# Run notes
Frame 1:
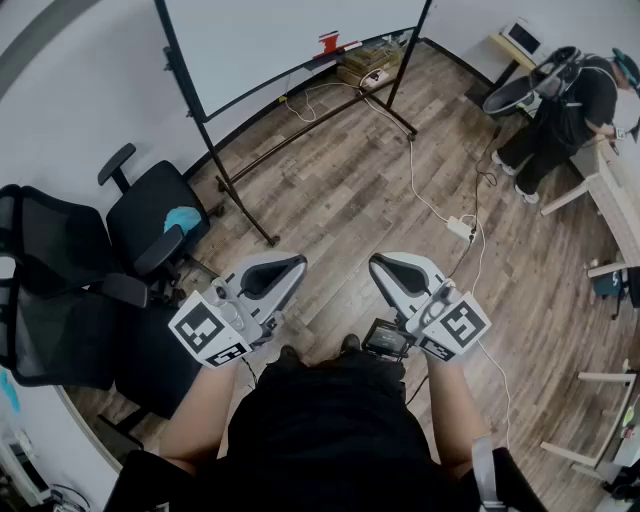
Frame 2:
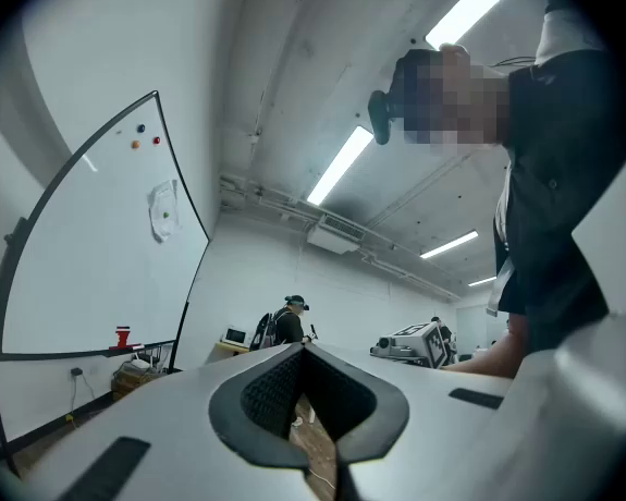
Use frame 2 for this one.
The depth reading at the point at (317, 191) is two hundred eleven centimetres.
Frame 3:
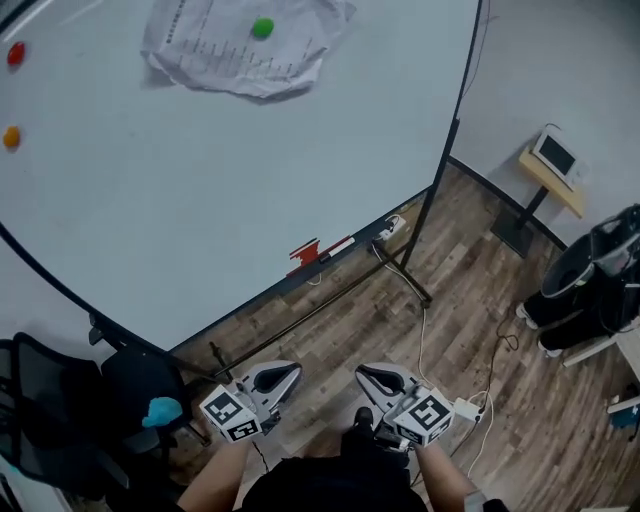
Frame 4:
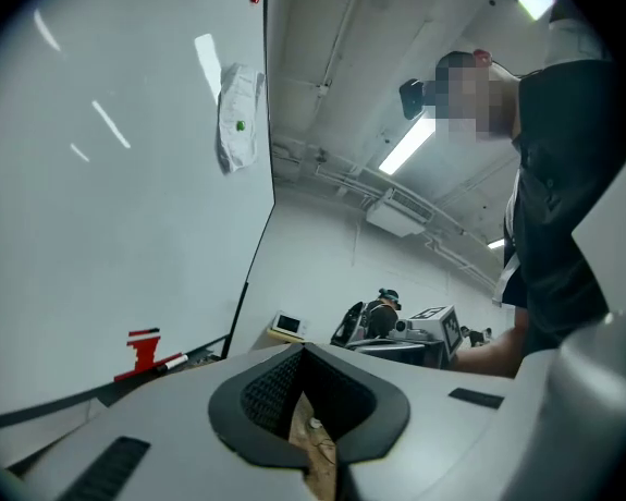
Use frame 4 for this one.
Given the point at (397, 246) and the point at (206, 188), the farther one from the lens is the point at (397, 246).
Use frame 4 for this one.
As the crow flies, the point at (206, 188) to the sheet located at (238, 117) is twenty-three centimetres.
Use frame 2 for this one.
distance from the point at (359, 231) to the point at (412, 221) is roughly one hundred nine centimetres
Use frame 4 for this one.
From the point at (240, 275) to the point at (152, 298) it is fifty-six centimetres.
